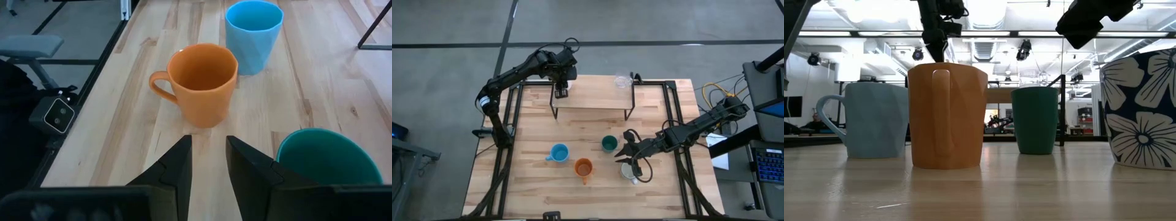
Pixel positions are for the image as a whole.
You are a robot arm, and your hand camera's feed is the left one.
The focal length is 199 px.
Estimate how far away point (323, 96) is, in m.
0.319
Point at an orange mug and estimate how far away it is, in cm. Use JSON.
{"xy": [202, 83], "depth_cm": 30.7}
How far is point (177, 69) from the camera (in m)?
0.261
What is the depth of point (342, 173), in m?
0.179
